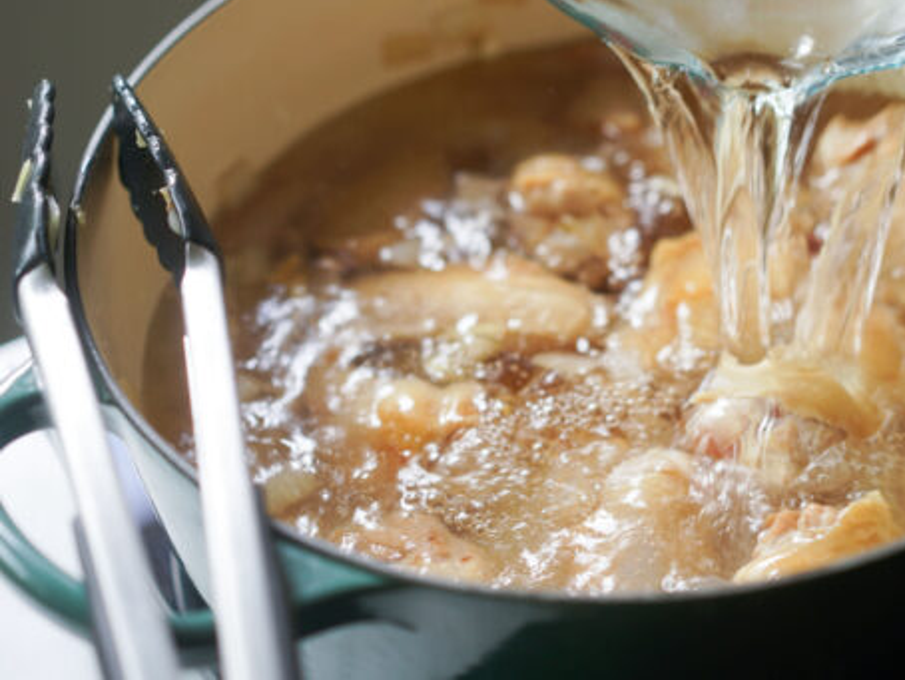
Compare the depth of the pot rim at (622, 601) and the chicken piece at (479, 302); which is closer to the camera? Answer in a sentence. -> In this photo, of the pot rim at (622, 601) and the chicken piece at (479, 302), the one closer to the camera is the pot rim.
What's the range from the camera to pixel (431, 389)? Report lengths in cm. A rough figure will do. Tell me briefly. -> Pixel (431, 389) appears at a camera distance of 56cm.
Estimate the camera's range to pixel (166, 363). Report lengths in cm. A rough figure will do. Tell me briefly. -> Pixel (166, 363) lies at roughly 57cm from the camera.
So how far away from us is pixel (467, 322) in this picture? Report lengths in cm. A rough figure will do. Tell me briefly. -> The photo places pixel (467, 322) at a depth of 59cm.
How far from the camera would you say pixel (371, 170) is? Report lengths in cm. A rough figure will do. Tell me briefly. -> The camera sees pixel (371, 170) at a depth of 64cm.
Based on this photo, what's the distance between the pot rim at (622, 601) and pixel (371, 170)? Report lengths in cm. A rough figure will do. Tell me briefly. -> Straight-line distance, the pot rim at (622, 601) to pixel (371, 170): 23cm.
